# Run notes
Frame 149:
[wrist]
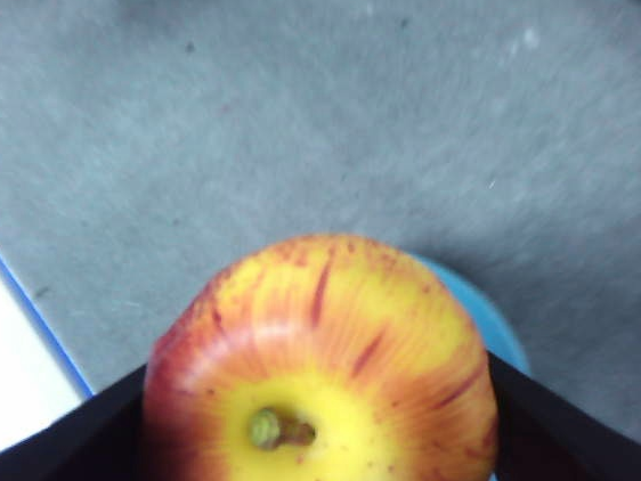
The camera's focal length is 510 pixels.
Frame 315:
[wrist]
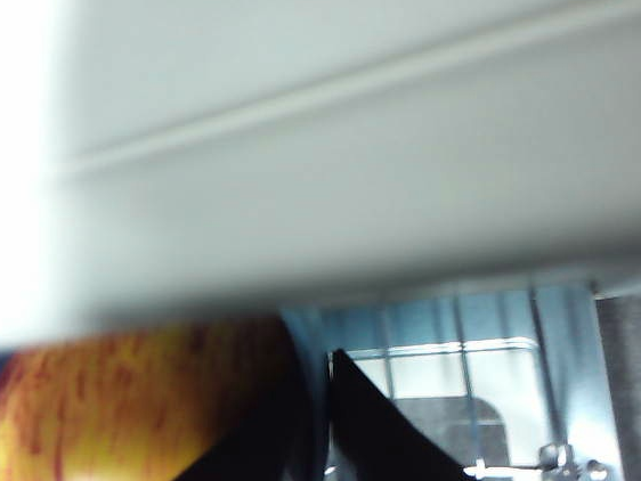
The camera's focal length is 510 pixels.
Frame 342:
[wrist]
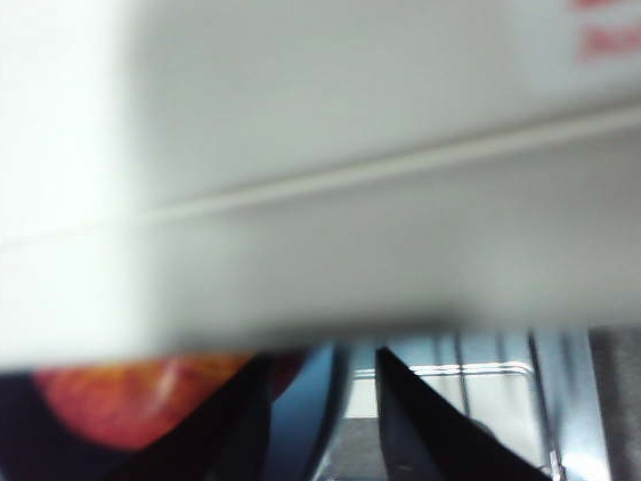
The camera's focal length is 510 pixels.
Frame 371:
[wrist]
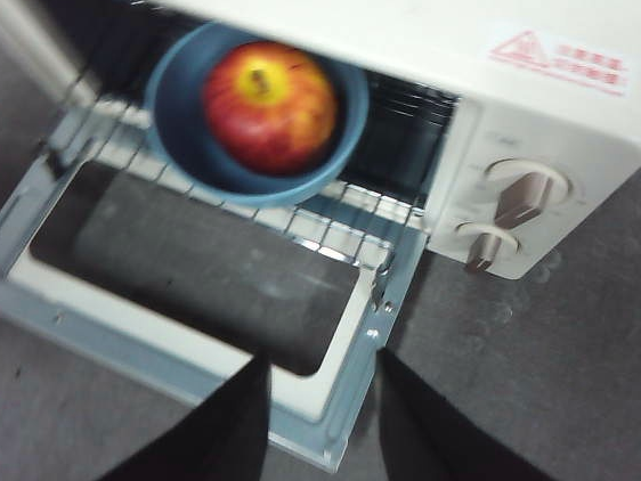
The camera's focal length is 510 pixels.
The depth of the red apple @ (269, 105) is 27.4 cm.
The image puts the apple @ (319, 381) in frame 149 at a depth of 8.4 cm.
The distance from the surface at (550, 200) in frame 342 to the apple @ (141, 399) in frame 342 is 10.6 cm.
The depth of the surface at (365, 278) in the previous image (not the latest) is 10.0 cm.
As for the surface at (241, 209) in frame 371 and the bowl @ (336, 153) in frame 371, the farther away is the surface at (241, 209) in frame 371.
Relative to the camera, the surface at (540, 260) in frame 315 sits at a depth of 13.9 cm.
